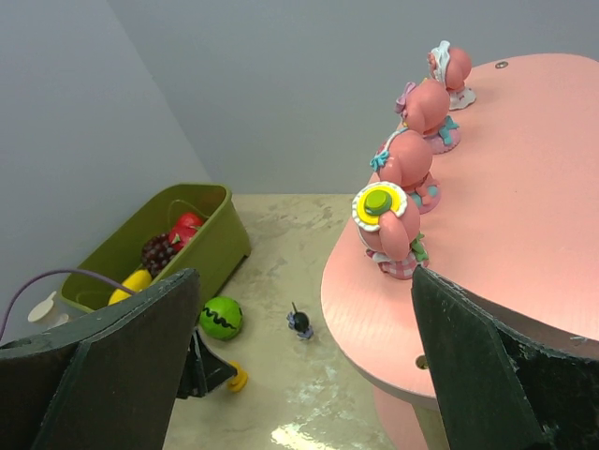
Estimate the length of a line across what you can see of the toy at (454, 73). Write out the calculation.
Physical size ≈ 6.4 cm
Endpoints: (439, 45), (470, 103)
Size in pixels = √((470 - 439)² + (103 - 45)²) = 66 px
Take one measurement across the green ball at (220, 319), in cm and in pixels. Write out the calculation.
Physical size ≈ 7.9 cm
Endpoints: (215, 338), (228, 297)
Size in pixels = √((228 - 215)² + (338 - 297)²) = 43 px
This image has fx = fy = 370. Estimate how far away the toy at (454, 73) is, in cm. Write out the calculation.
Depth = focal length × physical size / size in pixels = 370 × 6.4 / 66 = 35.9 cm
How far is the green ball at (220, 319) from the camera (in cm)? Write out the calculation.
Depth = focal length × physical size / size in pixels = 370 × 7.9 / 43 = 68.0 cm
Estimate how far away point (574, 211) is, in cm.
22.2
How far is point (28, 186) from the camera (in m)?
0.74
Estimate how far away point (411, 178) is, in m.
0.26
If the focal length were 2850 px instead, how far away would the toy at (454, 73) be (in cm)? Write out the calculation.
Depth = focal length × physical size / size in pixels = 2850 × 6.4 / 66 = 276.4 cm
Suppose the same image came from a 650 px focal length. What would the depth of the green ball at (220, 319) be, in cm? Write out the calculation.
Depth = focal length × physical size / size in pixels = 650 × 7.9 / 43 = 119.4 cm
